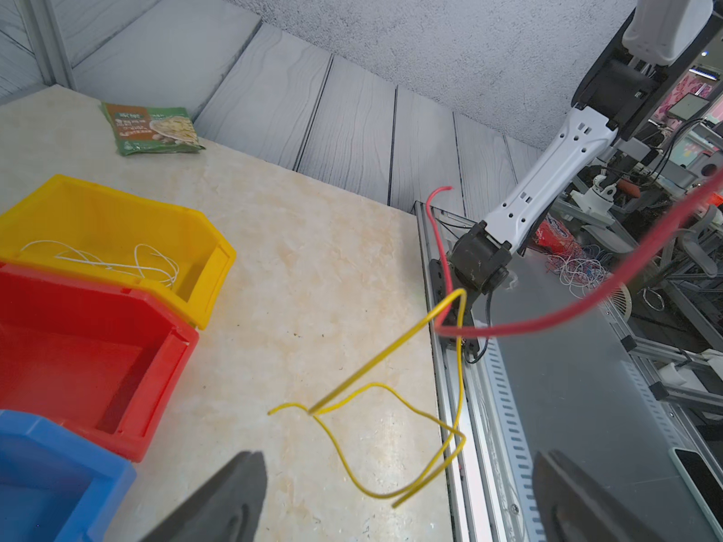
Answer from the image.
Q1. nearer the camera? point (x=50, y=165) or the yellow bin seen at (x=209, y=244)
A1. yellow bin seen at (x=209, y=244)

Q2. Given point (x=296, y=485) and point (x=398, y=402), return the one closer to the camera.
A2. point (x=296, y=485)

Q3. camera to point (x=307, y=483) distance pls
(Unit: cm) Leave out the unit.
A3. 29.5

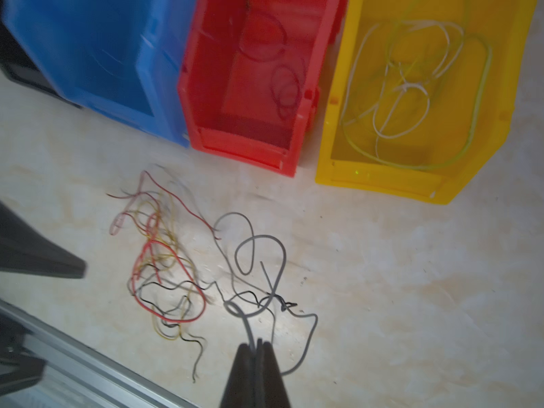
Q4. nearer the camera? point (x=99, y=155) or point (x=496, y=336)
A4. point (x=496, y=336)

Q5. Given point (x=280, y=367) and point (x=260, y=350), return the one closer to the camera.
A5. point (x=260, y=350)

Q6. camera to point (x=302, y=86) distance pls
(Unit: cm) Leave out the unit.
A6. 26.3

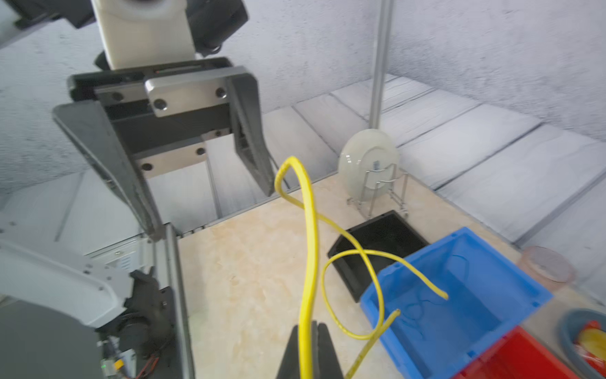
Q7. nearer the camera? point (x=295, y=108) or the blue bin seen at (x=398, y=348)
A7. blue bin seen at (x=398, y=348)

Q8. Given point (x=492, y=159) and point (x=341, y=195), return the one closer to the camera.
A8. point (x=492, y=159)

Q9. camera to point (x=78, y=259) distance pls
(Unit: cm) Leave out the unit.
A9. 31.0

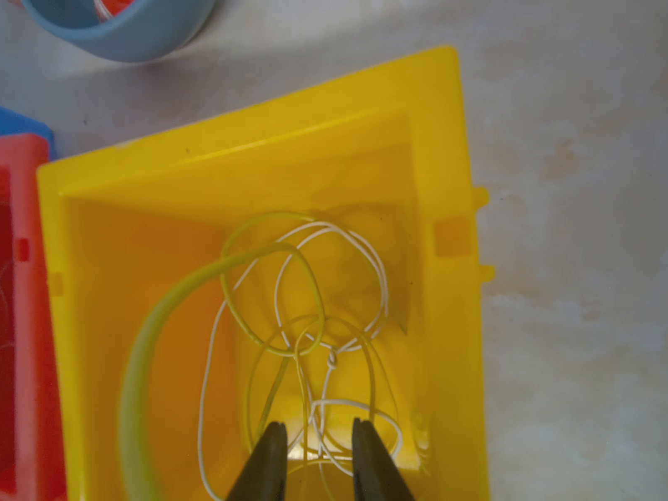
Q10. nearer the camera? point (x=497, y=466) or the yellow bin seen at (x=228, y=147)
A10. yellow bin seen at (x=228, y=147)

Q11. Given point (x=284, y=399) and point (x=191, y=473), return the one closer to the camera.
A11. point (x=191, y=473)

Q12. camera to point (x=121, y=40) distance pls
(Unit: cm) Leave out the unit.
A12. 12.8

